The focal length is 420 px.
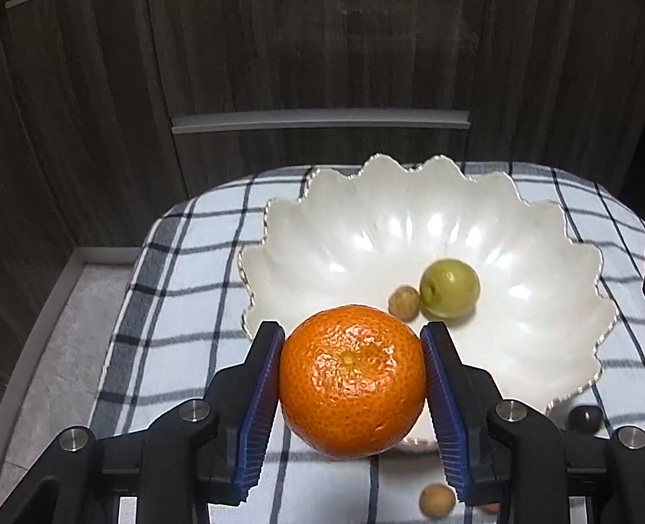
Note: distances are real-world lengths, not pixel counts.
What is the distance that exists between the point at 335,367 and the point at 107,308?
1051 mm

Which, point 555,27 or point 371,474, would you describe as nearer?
point 371,474

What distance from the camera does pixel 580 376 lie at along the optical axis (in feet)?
0.745

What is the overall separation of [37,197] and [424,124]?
0.889 meters

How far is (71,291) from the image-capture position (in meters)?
0.997

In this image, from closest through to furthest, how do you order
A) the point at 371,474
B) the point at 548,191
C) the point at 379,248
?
the point at 371,474, the point at 379,248, the point at 548,191

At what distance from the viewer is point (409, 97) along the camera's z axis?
0.711m

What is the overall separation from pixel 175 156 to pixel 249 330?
66.3cm

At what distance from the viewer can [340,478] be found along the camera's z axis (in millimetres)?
250

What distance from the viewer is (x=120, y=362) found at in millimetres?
307

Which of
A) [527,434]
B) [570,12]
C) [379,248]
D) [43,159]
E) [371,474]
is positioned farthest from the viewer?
[43,159]

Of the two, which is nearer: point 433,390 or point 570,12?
point 433,390

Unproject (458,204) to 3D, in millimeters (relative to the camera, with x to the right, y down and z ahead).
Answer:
(132, -55, 391)

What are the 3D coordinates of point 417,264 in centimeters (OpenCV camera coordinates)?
(8.8, 0.3, 38.1)

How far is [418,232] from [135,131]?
2.127ft

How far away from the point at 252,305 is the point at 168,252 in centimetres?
16.4

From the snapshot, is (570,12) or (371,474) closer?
(371,474)

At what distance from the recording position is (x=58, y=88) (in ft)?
2.244

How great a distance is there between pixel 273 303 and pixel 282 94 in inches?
20.72

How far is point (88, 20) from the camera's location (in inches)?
23.22

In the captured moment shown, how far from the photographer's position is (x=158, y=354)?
0.317 meters

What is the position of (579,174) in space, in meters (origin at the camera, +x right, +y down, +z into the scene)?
(0.579, -0.189, 0.801)

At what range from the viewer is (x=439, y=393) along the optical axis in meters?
0.090
